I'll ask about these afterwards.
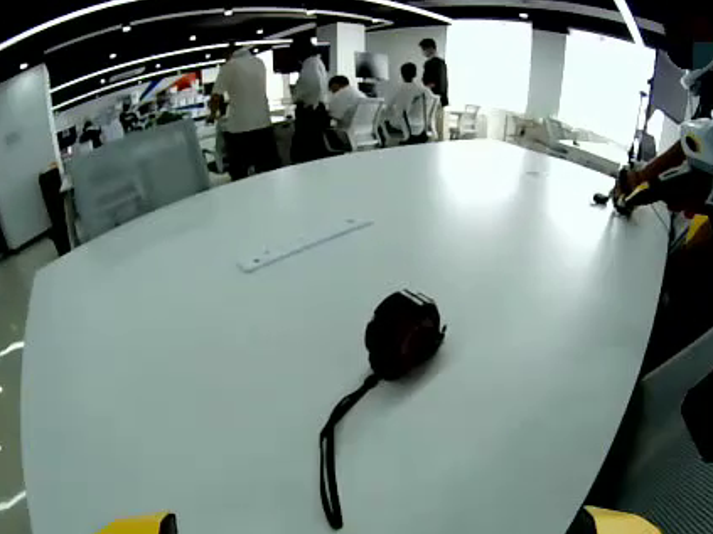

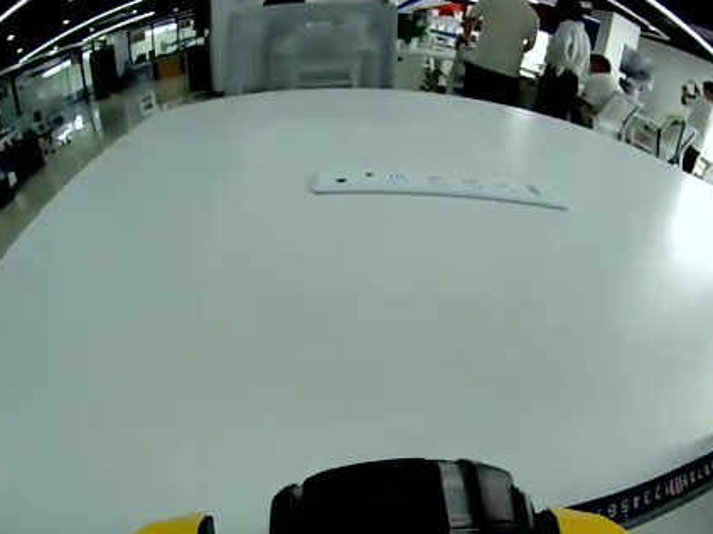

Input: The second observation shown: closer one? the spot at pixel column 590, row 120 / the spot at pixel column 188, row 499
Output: the spot at pixel column 188, row 499
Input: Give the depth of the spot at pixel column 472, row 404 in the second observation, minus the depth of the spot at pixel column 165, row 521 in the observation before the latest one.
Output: 9.4 centimeters
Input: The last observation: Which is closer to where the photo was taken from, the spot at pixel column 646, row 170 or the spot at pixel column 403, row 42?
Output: the spot at pixel column 646, row 170
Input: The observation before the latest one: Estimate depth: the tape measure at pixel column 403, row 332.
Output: 35.0 centimeters
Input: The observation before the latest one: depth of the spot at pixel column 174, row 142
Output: 102.7 centimeters
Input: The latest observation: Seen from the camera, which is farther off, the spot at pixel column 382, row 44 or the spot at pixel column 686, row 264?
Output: the spot at pixel column 382, row 44
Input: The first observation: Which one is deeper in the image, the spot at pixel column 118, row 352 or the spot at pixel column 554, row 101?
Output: the spot at pixel column 554, row 101
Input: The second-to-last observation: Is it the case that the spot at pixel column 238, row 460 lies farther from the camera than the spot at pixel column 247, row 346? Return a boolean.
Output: false
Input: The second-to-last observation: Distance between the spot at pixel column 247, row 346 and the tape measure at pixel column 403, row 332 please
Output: 20.0 centimeters
